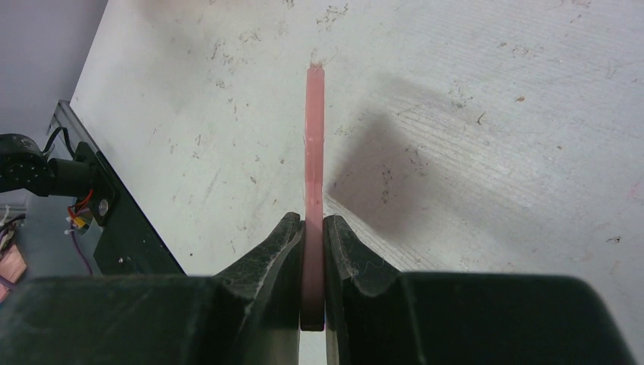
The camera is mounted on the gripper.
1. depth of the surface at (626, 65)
0.203m.
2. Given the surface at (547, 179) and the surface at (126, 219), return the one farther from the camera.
The surface at (126, 219).
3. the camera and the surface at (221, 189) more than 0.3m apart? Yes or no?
Yes.
